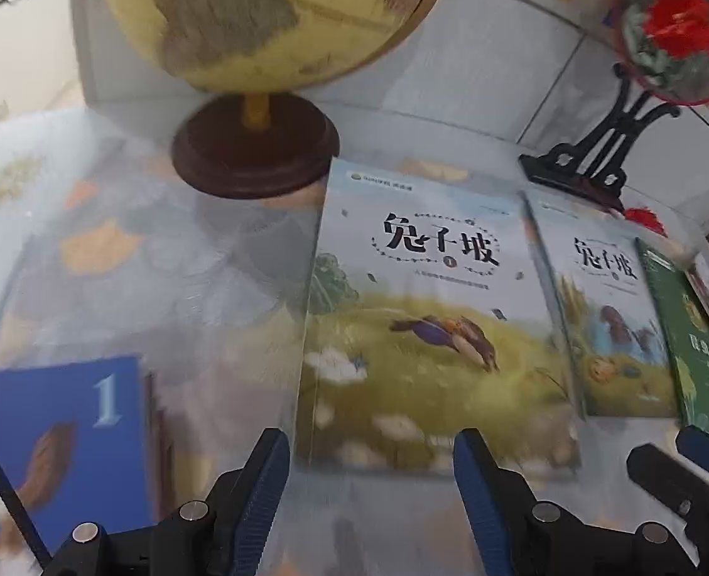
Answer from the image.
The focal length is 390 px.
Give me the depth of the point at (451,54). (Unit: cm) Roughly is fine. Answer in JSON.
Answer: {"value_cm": 32}
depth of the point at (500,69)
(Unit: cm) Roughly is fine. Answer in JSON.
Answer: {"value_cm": 33}
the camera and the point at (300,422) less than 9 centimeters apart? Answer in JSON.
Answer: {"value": false}
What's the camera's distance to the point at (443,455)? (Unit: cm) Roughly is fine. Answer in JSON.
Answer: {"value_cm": 17}
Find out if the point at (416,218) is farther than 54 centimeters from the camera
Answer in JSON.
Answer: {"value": false}
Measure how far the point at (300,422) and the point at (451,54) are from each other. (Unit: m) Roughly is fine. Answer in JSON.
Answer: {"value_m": 0.35}
